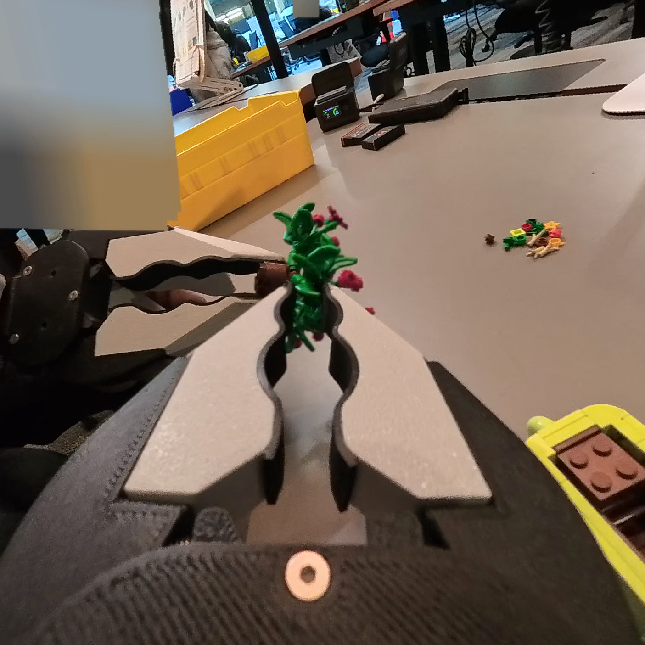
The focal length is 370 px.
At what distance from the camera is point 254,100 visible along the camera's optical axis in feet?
2.14

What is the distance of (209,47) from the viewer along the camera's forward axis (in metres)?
1.24

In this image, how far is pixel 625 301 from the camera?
0.676 ft

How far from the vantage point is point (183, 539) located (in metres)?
0.06

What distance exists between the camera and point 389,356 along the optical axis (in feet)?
0.32

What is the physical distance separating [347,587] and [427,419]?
0.125ft

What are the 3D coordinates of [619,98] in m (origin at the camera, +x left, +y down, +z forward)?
(-0.297, -0.225, 0.379)

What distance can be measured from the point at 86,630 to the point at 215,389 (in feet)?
0.15

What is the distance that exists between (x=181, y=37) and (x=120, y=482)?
5.323ft

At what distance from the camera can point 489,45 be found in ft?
9.68

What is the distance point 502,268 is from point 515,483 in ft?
0.73

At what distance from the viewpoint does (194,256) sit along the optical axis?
18.4 cm

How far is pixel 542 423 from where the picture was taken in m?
0.14

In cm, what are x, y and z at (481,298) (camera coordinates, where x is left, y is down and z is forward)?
(-10.4, -1.6, 24.5)

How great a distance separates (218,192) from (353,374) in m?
0.50

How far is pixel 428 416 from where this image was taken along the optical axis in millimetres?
80

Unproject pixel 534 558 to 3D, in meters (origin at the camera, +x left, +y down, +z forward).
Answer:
(-0.032, 0.035, 0.057)

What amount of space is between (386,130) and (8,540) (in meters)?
0.58
